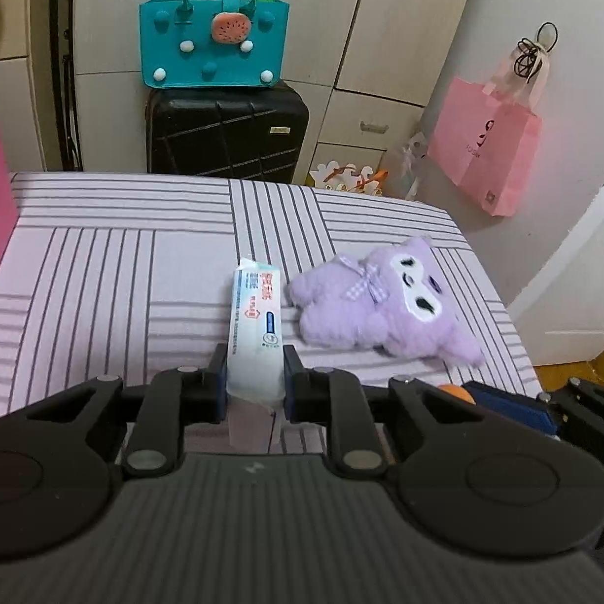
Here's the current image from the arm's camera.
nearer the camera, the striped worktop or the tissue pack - the tissue pack
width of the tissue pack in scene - 2.2cm
